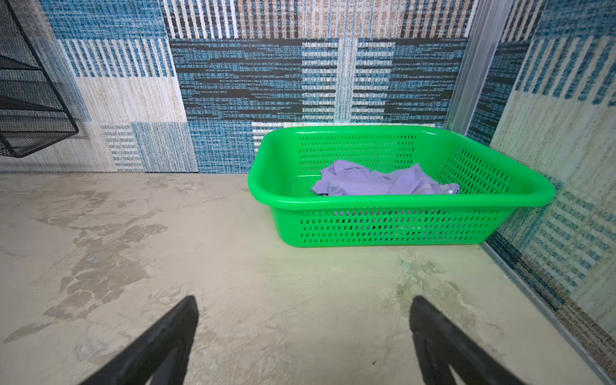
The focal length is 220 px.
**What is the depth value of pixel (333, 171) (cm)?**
About 45.2 cm.

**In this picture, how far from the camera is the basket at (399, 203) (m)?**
About 0.227 m.

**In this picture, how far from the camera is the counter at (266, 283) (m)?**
About 0.257 m.

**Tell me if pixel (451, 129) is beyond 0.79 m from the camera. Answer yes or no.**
No.

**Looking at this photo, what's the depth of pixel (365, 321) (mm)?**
About 221 mm.

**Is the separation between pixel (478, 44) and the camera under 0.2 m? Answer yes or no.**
No.

